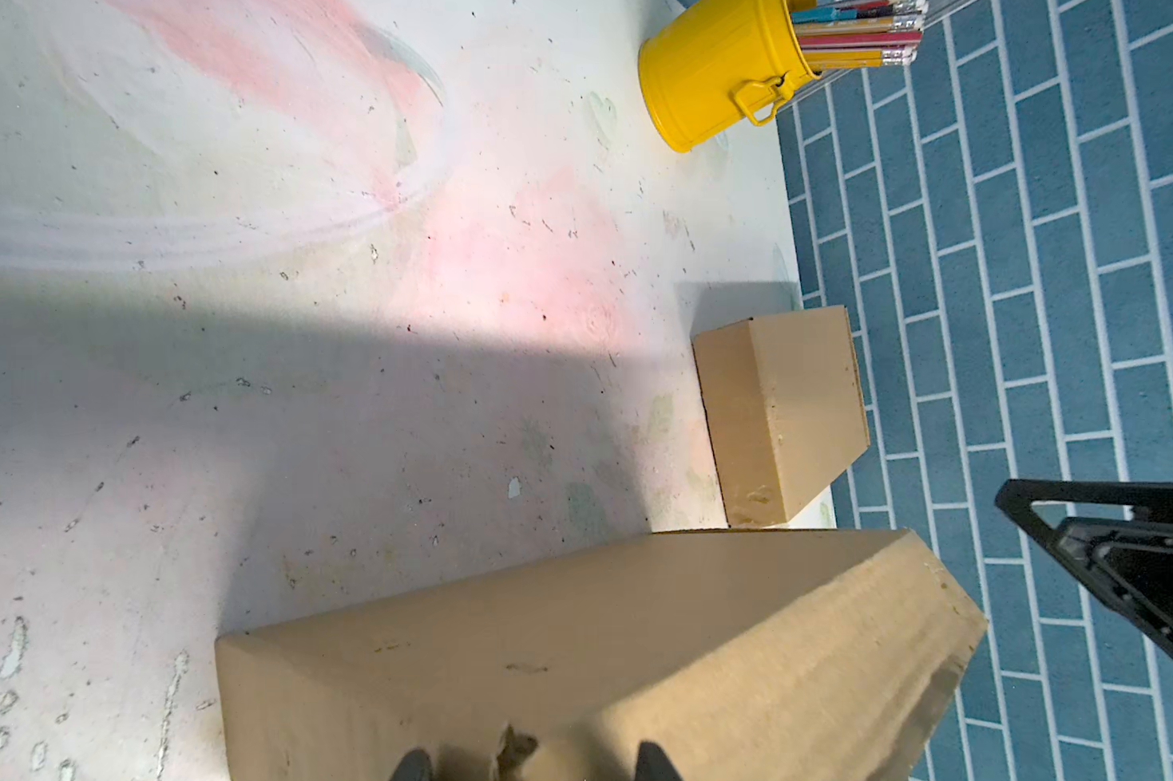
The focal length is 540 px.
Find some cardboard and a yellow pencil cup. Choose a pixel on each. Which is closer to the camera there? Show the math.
Cardboard: at (779, 652), depth ≈ 14.0 cm
Yellow pencil cup: at (720, 67), depth ≈ 42.3 cm
Compare the depths: 14.0 < 42.3
Closer: cardboard
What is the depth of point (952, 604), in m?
0.260
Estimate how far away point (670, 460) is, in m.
0.432
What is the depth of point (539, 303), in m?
0.346
